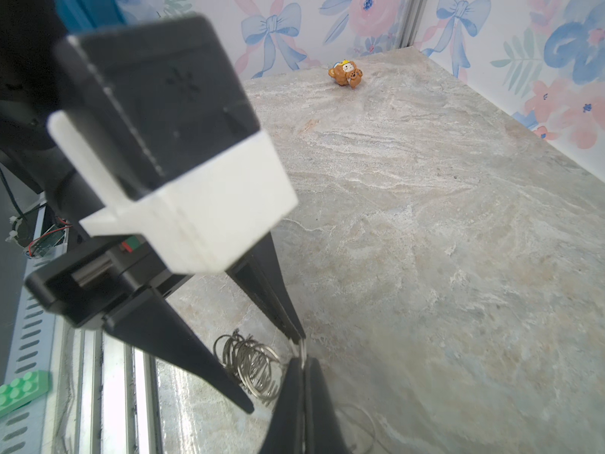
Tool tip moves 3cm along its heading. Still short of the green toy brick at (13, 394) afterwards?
yes
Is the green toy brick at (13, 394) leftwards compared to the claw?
yes
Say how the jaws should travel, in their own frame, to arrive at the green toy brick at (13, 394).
left by 27.2cm, down by 14.6cm, forward by 8.0cm
